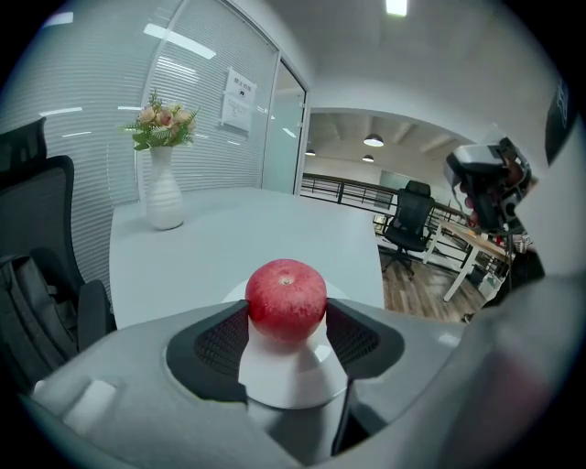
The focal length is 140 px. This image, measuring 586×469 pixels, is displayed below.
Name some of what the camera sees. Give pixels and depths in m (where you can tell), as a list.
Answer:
- apple (287,297): 0.084 m
- plate (290,375)

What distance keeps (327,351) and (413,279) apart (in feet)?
6.684

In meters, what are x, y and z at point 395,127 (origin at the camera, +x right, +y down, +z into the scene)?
(3.301, -3.344, 3.147)

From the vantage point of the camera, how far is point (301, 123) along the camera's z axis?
1.966 m

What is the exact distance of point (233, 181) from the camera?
1100 mm

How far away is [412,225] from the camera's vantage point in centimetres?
154.3

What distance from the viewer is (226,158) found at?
95.7cm

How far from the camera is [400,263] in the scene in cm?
169.5

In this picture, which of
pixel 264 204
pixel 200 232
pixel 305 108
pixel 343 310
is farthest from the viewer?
pixel 305 108

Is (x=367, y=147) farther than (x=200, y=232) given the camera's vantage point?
Yes

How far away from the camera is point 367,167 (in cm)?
412.8

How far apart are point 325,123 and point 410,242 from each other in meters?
4.633

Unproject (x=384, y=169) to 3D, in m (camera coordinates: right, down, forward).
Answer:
(3.154, -2.167, 3.948)

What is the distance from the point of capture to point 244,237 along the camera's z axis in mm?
300

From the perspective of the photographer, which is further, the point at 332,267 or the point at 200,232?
the point at 200,232

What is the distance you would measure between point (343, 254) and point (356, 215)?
448mm

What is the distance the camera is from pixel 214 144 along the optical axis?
821mm

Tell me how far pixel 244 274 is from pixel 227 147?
3.682ft
